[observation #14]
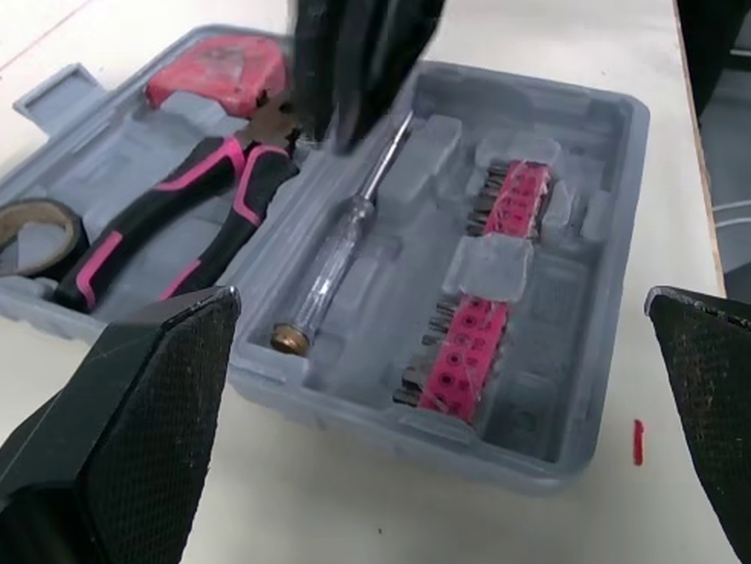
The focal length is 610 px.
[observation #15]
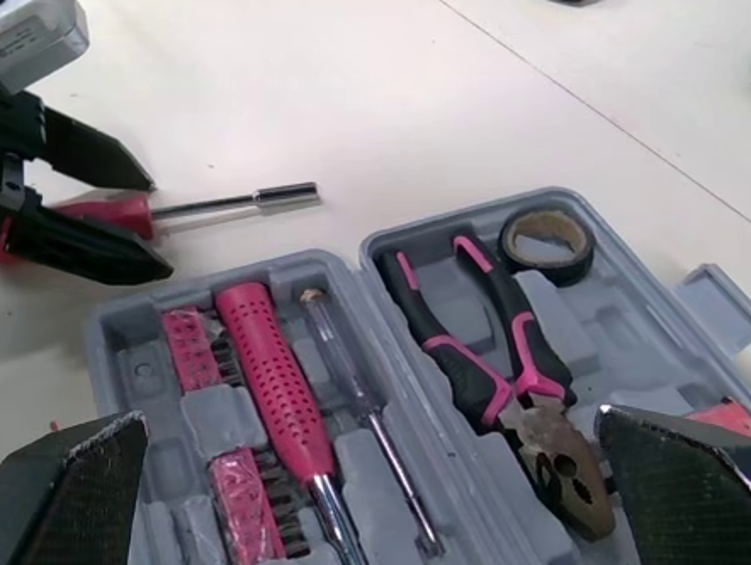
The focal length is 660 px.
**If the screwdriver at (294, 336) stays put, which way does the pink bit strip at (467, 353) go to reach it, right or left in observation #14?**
left

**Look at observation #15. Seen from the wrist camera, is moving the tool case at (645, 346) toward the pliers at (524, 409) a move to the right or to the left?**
left

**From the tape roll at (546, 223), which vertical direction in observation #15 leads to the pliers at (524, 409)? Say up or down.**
down

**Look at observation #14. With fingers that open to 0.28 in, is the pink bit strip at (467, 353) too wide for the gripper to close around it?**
yes

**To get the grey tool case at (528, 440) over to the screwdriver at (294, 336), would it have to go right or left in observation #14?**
left

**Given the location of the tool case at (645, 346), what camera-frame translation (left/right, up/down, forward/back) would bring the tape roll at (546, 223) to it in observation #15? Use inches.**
right: 1.0 in, down: 2.4 in and back: 1.8 in

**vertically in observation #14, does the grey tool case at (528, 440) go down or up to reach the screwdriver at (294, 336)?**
up

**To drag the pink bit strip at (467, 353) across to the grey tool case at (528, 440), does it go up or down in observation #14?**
down

